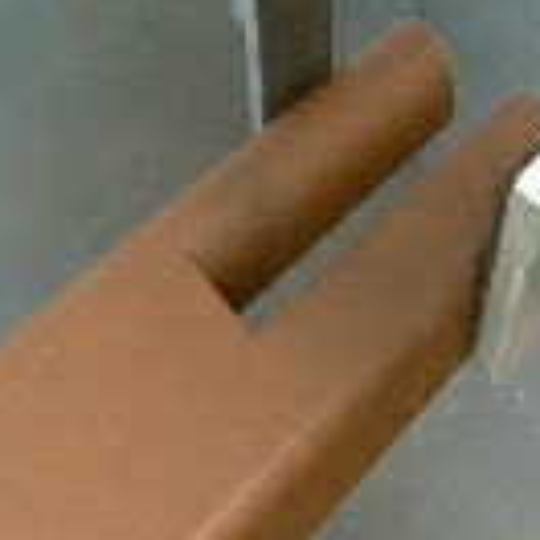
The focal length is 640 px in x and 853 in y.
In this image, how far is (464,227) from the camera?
0.13 meters

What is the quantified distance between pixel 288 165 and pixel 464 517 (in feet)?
0.70

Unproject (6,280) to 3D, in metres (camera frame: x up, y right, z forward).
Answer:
(-0.004, -0.113, 0.291)

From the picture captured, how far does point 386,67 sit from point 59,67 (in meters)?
0.19

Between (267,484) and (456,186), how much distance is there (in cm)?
6.6

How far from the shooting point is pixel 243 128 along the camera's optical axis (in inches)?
13.75

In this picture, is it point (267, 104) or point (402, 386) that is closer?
point (402, 386)

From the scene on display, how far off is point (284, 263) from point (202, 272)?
0.88 inches

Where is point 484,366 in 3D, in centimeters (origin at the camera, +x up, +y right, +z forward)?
(-1.5, 4.5, 13.0)

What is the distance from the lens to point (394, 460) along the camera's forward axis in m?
0.33

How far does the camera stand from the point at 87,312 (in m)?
0.13

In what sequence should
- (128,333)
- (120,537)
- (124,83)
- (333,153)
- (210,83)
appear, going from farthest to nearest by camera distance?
(210,83) → (124,83) → (333,153) → (128,333) → (120,537)

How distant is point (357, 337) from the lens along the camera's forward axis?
119 mm

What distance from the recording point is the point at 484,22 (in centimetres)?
39.2

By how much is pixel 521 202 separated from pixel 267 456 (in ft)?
0.17

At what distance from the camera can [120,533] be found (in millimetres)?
103

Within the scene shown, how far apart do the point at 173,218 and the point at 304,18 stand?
4.9 centimetres

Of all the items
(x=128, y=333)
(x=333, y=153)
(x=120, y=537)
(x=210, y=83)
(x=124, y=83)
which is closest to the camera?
(x=120, y=537)

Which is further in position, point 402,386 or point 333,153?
point 333,153

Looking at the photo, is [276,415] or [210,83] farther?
[210,83]

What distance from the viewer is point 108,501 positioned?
0.11 meters

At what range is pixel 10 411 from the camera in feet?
0.39

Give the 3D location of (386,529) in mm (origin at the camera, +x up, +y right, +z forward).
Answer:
(-97, 58, 307)
